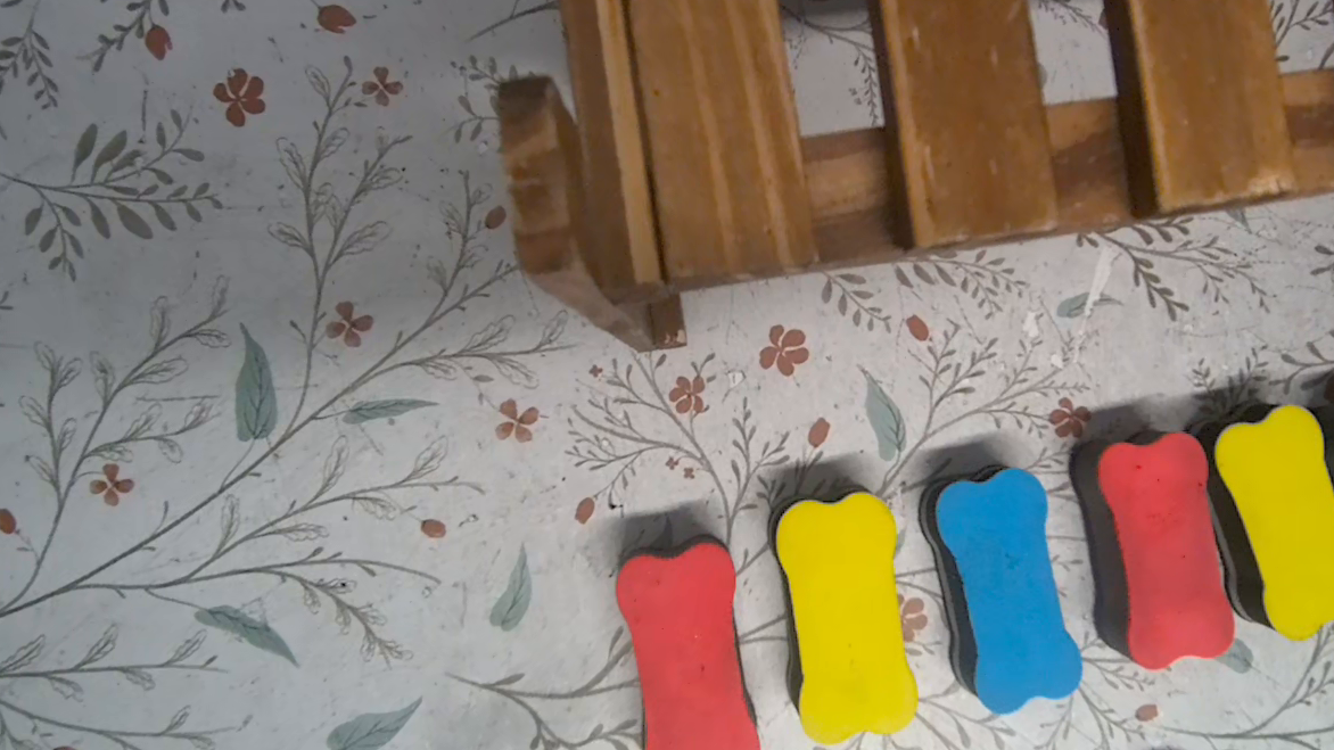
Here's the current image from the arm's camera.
### need width of the yellow eraser at pixel (853,676)
(Unit: cm) Roughly is fine. Number only.
3

### How broad is the blue eraser at pixel (1012,648) (cm)? Roughly is fine. Number only.
3

### At what distance from the camera does the red eraser at pixel (677,591) appear (cm)? Roughly is fine. Number only.
24

### How far is it from the red eraser at pixel (677,591) over to the blue eraser at pixel (1012,648) (cm)? Roughly is fine. Number only.
11

